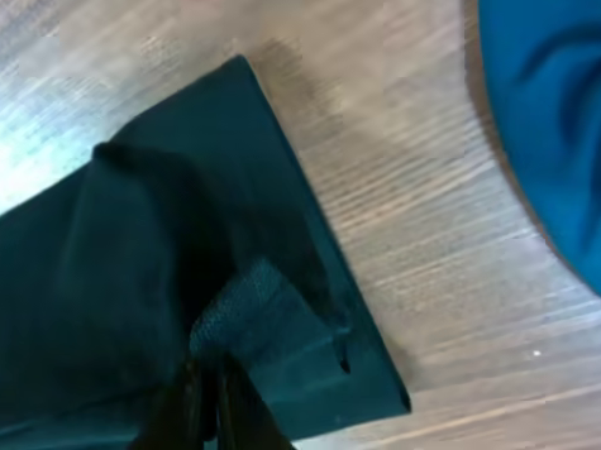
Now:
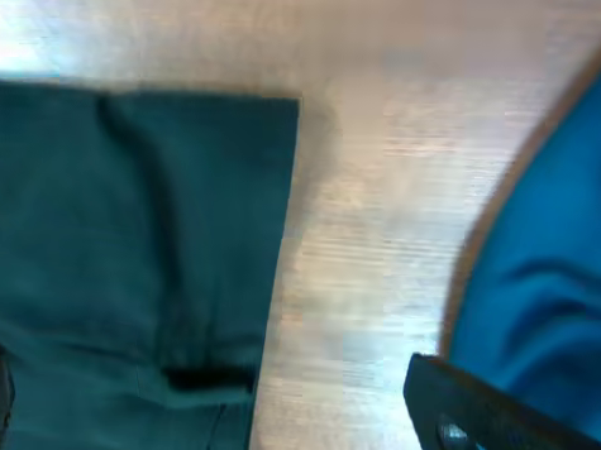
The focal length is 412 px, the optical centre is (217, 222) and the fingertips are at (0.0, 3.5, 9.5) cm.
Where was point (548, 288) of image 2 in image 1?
[569, 61]
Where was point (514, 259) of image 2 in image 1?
[517, 56]
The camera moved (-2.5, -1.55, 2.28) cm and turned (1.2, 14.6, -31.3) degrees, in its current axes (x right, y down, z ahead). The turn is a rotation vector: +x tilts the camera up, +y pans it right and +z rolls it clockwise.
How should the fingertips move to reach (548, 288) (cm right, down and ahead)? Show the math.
In image 1: (569, 61)
Lens distortion: small
Corrected for the turn = (569, 61) rotated by (-1.2, -14.6, 31.3) degrees = (443, 242)
Parallax in x = 443 - 548 = -105 px
Pixels from centre = 443 - 217 = 226 px
Depth = (focal length · move right - pixels from centre · move ahead) / parallax = (412 · (-2.5) - 226 · 2.28) / (-105) = (-1030 - 515.28) / (-105) = -1545.28 / (-105) = 14.7 cm
Right of the camera ≈ 12.0 cm
Down from the camera ≈ 2.4 cm
From the fingertips = (right, down, depth) - fingertips = (12.0, 2.4, 14.7) - (0.0, 3.5, 9.5) = (12.0, -1.1, 5.2) cm
If I closed now, would that point be between the fingertips? no
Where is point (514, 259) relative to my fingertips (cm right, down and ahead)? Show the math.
In image 1: (517, 56)
Lens distortion: small
Corrected for the turn = (517, 56) rotated by (-1.2, -14.6, 31.3) degrees = (414, 216)
Parallax in x = 414 - 514 = -100 px
Pixels from centre = 414 - 217 = 197 px
Depth = (focal length · move right - pixels from centre · move ahead) / parallax = (412 · (-2.5) - 197 · 2.28) / (-100) = (-1030 - 449.16) / (-100) = -1479.16 / (-100) = 14.8 cm
Right of the camera = (x - centre x) · depth / focal length = (514 - 217) · 14.8 / 412 = 10.7 cm
Down from the camera = (y - centre y) · depth / focal length = (259 - 222) · 14.8 / 412 = 1.3 cm
From the fingertips = (right, down, depth) - fingertips = (10.7, 1.3, 14.8) - (0.0, 3.5, 9.5) = (10.7, -2.2, 5.3) cm
If I closed now, would that point be between the fingertips? no
